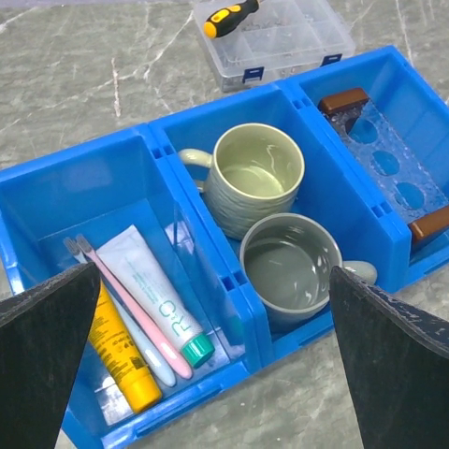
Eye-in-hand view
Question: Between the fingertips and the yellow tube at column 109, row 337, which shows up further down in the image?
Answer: The yellow tube at column 109, row 337.

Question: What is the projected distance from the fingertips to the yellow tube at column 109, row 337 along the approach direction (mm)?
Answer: 71 mm.

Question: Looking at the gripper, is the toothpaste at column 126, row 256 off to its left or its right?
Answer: Left.

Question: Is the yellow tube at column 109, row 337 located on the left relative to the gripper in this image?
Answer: Yes.

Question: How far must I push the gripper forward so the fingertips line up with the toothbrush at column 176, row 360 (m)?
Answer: 0.06 m.

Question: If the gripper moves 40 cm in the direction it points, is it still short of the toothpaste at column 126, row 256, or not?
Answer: No.

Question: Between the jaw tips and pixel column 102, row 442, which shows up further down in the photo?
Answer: Pixel column 102, row 442.

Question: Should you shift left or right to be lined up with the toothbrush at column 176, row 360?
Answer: Left.

